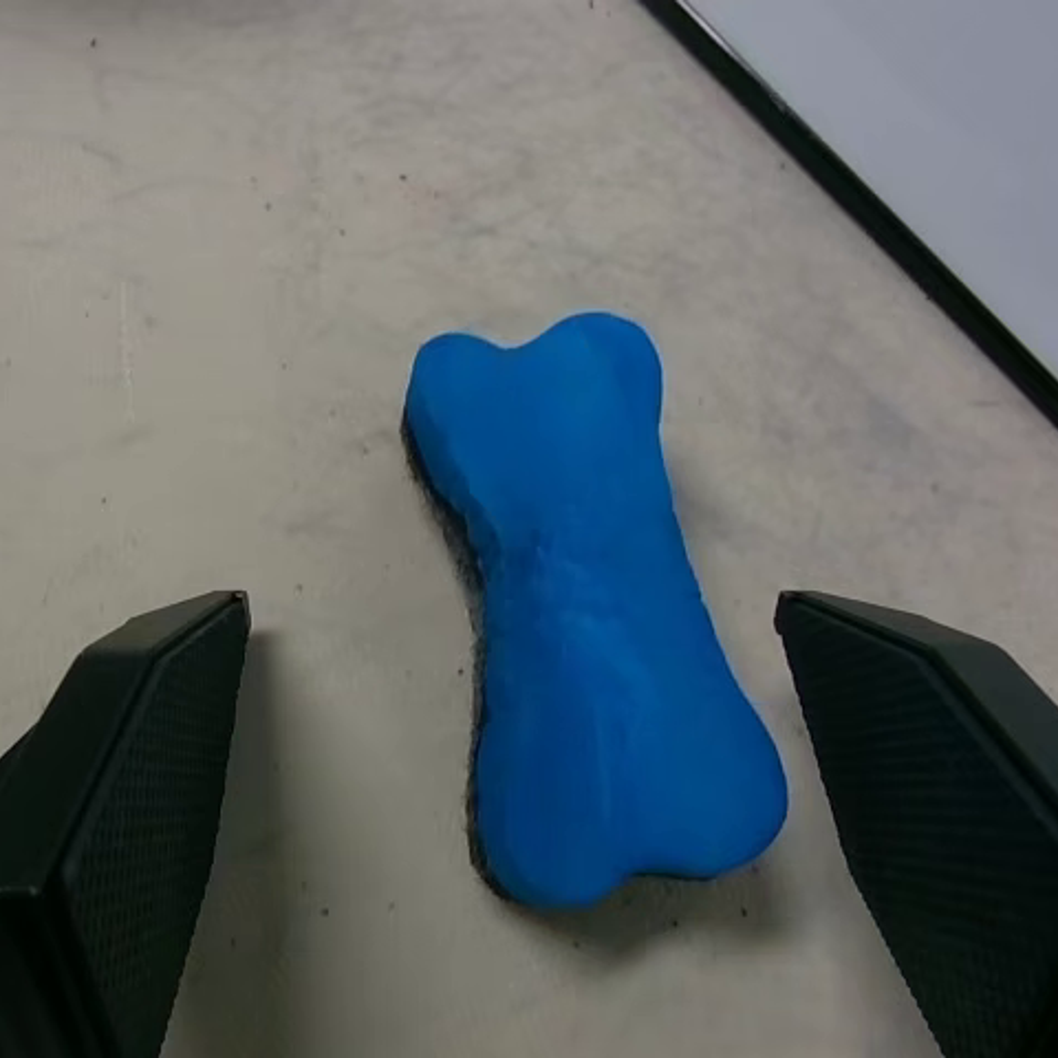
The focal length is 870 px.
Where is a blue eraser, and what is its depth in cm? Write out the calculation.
Position in the image: (589, 609)
Edges: (549, 330), (639, 873)
Apparent size = sqrt((639 - 549)^2 + (873 - 330)^2) = 550 px
Real size ≈ 7.0 cm
Depth = focal length * real size / apparent size = 870 * 7.0 / 550 = 11.1 cm
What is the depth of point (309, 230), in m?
0.145
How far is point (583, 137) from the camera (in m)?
0.165
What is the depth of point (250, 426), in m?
0.126
